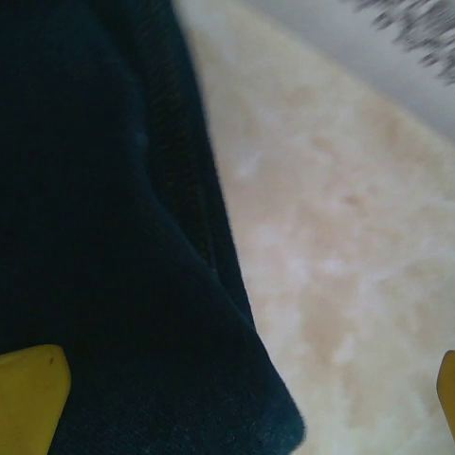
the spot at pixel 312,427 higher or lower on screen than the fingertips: lower
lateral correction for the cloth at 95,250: left
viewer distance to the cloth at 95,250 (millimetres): 140
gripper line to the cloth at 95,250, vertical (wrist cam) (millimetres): 4 up
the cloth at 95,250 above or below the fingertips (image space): above
